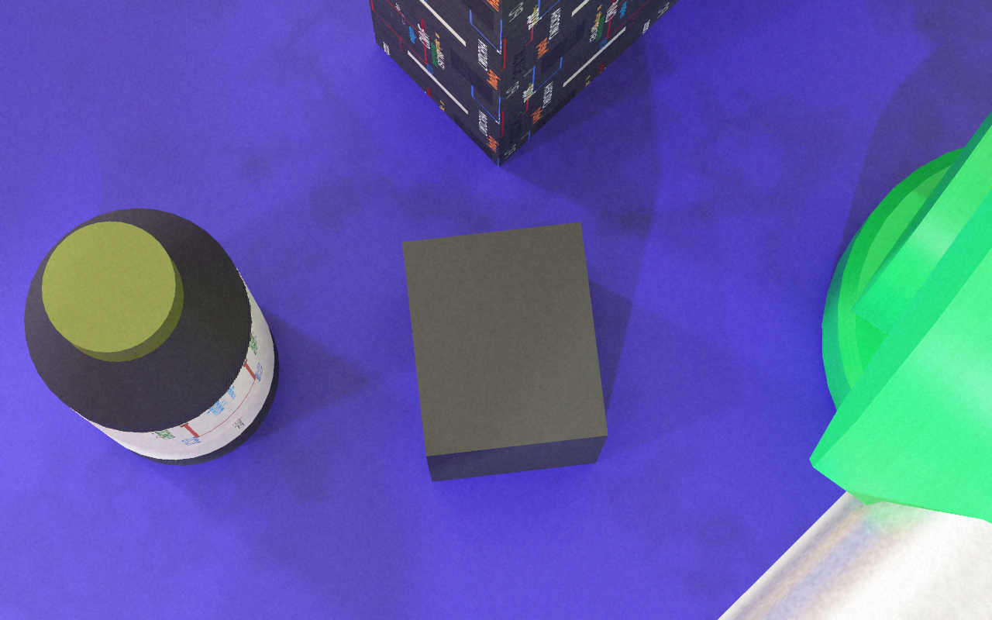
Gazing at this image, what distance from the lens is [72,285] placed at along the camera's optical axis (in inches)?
18.63

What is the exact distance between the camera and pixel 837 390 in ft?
1.890

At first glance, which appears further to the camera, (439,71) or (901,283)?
(439,71)

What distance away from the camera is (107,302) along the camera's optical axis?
0.473 m

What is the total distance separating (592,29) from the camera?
552mm

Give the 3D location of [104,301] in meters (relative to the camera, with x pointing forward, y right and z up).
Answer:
(0.473, -0.088, 0.002)

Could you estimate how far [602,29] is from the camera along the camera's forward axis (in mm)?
561

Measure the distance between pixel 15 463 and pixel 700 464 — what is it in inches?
7.48

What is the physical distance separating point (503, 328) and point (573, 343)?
18 mm

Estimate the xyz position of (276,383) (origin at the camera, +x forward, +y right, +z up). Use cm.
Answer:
(58.5, -6.1, -2.0)

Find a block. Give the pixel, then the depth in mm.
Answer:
(505, 351), 531 mm

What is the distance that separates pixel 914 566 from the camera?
245 mm

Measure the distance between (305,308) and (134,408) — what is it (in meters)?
0.103

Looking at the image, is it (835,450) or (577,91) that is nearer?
(835,450)

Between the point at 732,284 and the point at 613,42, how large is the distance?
0.249 ft

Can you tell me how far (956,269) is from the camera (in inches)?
10.15

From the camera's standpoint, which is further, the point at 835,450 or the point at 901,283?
the point at 901,283

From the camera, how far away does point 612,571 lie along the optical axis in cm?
58.0
